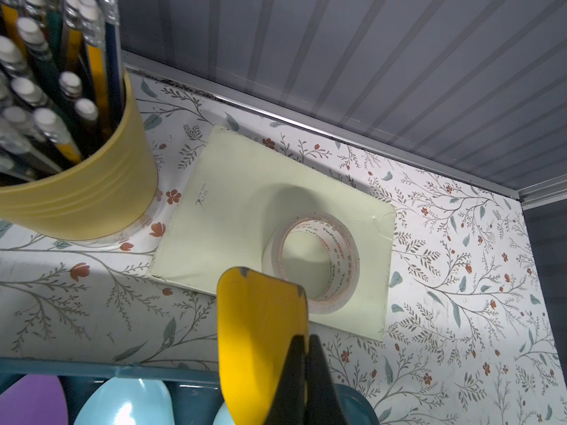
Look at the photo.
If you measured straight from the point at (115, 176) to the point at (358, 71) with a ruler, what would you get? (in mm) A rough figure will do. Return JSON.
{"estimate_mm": 317}

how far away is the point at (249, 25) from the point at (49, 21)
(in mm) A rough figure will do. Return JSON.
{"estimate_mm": 221}

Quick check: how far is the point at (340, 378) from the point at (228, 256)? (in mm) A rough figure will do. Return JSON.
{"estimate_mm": 200}

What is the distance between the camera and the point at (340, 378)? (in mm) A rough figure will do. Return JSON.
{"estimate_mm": 292}

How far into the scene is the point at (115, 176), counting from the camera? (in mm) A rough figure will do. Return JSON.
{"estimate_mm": 165}

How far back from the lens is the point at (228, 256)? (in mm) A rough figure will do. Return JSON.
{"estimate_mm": 257}

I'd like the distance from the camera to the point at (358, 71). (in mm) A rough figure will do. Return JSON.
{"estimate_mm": 329}

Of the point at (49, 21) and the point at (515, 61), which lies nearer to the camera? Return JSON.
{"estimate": "point at (49, 21)"}

